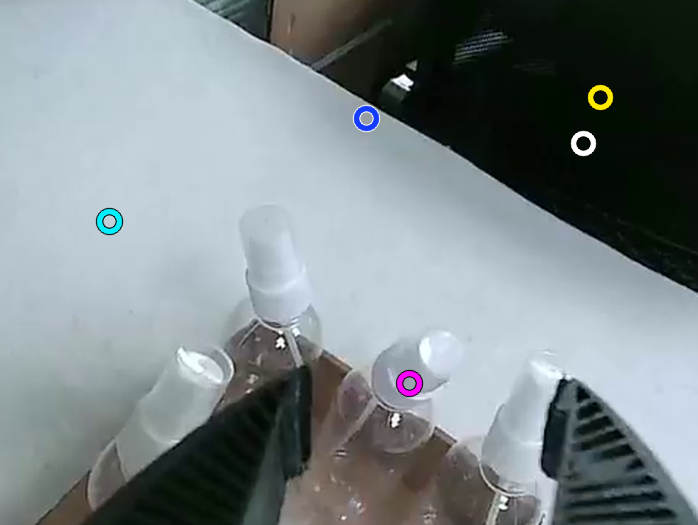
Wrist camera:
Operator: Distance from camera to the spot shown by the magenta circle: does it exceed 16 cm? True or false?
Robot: True.
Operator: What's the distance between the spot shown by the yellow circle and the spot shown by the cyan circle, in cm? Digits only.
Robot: 37.7
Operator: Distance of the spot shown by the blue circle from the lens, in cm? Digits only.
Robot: 51.7
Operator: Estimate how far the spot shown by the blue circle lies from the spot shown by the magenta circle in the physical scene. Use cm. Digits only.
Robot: 32.6
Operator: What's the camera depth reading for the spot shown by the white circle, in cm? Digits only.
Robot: 55.7
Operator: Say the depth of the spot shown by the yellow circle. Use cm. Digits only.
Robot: 52.6
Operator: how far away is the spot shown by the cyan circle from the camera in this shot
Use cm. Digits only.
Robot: 39.9
